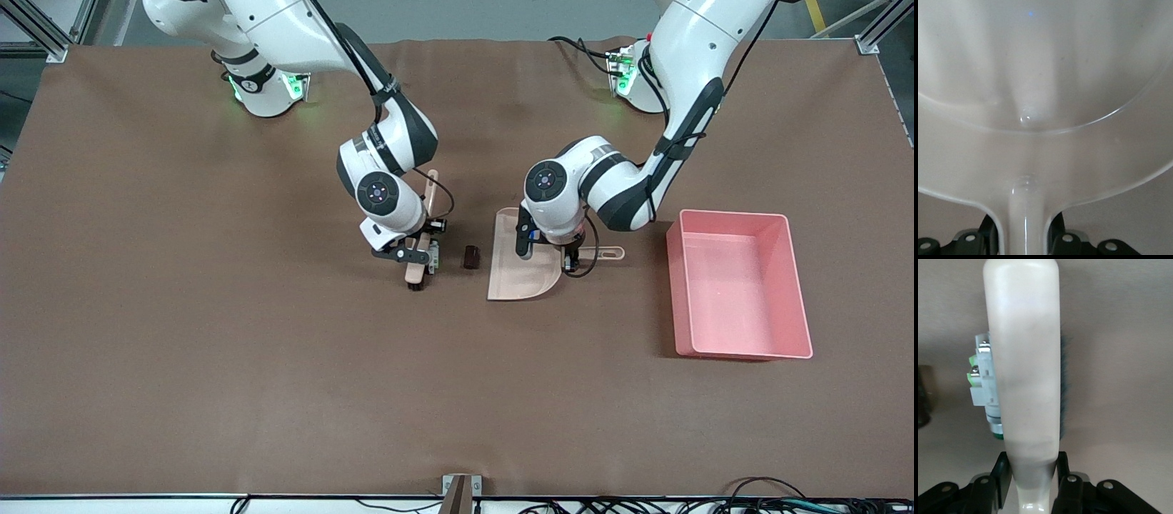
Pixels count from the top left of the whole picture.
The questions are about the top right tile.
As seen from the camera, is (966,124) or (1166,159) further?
(966,124)

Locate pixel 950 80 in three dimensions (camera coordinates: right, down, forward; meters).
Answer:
(-0.062, -0.031, 0.163)

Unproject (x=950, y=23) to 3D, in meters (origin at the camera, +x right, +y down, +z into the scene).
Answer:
(-0.057, -0.062, 0.149)

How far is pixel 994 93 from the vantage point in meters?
0.168

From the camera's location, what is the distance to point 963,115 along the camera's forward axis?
172 millimetres

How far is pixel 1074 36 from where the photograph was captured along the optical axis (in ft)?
0.505

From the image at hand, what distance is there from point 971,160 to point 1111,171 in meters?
0.088

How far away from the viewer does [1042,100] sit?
0.558 ft

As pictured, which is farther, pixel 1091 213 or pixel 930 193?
pixel 1091 213

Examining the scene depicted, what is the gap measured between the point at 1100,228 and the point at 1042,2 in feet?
0.647

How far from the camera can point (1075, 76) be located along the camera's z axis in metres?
0.164

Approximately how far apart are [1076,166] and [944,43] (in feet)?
0.366

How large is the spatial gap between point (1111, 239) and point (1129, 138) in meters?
0.064

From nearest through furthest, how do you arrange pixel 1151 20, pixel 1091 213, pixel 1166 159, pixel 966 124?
pixel 1166 159 → pixel 1151 20 → pixel 966 124 → pixel 1091 213

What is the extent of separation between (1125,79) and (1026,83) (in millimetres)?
64

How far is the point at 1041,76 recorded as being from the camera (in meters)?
0.163

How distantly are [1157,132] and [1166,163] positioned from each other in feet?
0.070

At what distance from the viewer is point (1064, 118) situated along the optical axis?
0.572 ft

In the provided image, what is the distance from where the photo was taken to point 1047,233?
13.2cm

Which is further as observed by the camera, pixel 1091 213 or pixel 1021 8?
pixel 1091 213

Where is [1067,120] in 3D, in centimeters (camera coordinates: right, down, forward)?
(1.5, -0.5, 17.5)

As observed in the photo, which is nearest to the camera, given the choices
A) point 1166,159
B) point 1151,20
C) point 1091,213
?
point 1166,159

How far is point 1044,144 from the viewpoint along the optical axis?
171mm
